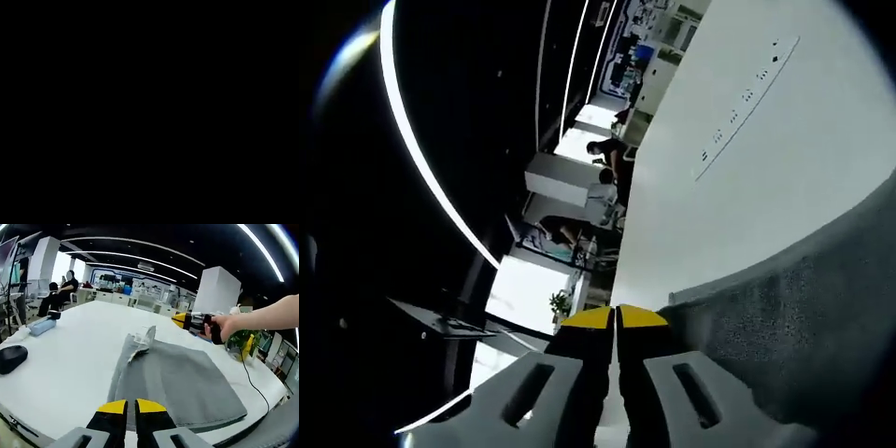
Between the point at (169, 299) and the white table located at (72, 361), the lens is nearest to the white table located at (72, 361).
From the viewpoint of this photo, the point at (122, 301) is 268 centimeters away.
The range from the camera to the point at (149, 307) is 291 centimeters.
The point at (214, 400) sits 23 centimeters from the camera.
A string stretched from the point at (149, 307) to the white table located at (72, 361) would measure 280 centimeters.
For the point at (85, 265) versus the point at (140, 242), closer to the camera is the point at (140, 242).
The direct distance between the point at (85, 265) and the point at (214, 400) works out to 710 centimeters.
